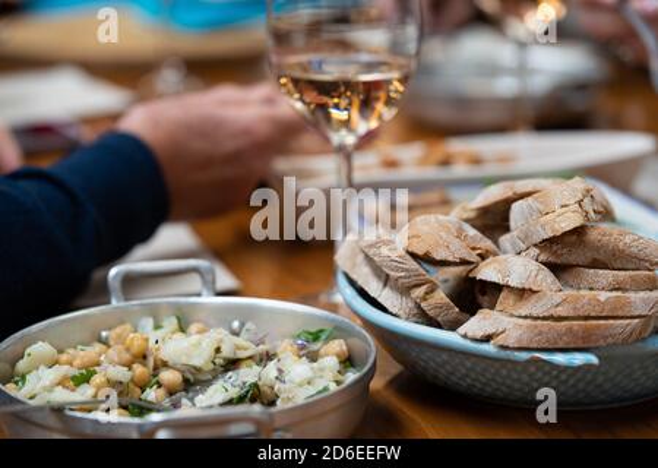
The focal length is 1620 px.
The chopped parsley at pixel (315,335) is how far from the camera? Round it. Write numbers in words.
Ninety-eight centimetres
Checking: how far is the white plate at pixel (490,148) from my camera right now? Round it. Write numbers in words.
One hundred forty-four centimetres
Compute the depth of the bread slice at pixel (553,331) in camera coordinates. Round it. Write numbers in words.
Ninety-one centimetres
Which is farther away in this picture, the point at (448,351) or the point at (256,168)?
The point at (256,168)
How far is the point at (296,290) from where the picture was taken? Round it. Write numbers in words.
One hundred twenty centimetres
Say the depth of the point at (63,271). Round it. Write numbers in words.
One hundred thirteen centimetres
